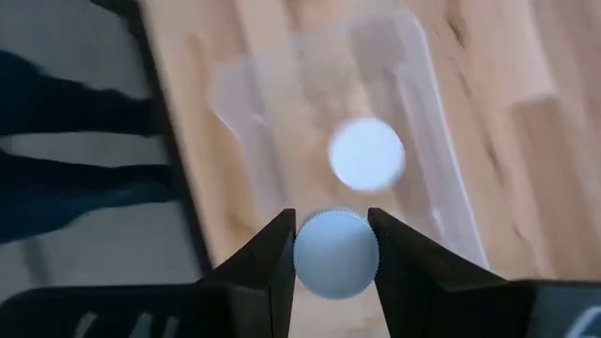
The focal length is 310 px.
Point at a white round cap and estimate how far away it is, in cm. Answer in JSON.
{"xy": [366, 151], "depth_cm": 19.9}
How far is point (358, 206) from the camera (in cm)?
26.8
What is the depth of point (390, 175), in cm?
19.6
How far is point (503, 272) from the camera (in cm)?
23.9
